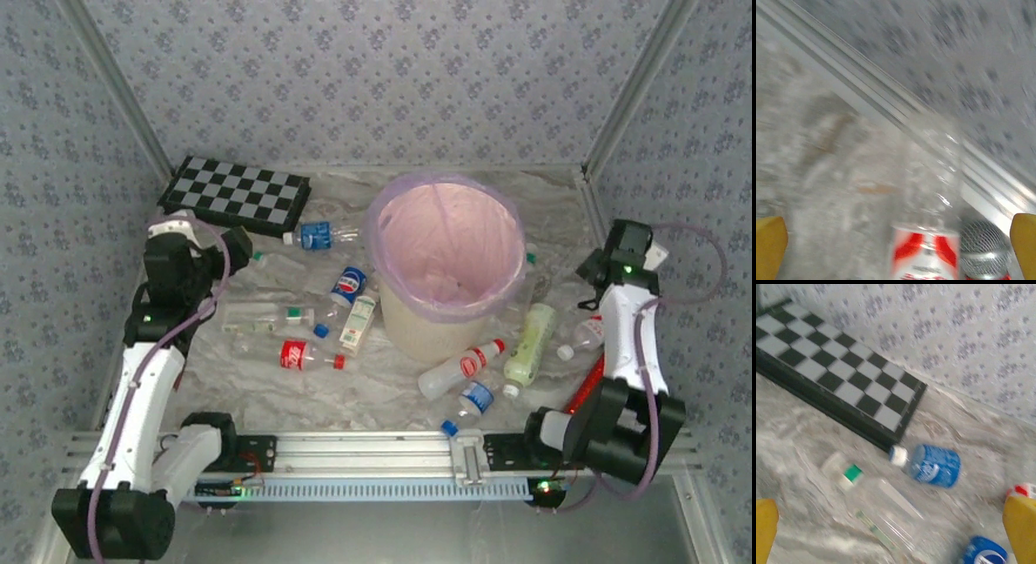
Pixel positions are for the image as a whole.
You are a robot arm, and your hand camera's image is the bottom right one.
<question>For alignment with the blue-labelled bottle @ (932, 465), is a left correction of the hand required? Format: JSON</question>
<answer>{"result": false}</answer>
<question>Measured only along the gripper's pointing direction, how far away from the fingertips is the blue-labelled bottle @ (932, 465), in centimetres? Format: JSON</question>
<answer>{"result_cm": 23.0}</answer>
